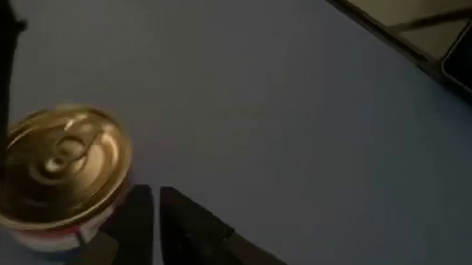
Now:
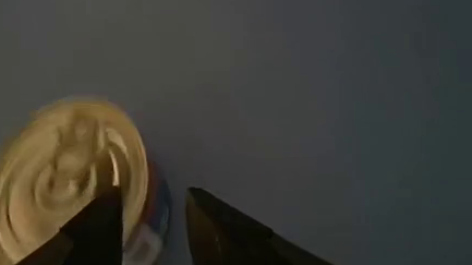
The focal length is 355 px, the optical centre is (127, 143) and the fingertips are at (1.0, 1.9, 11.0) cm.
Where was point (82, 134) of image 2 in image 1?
[85, 131]
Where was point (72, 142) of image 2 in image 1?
[74, 135]
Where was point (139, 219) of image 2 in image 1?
[104, 202]
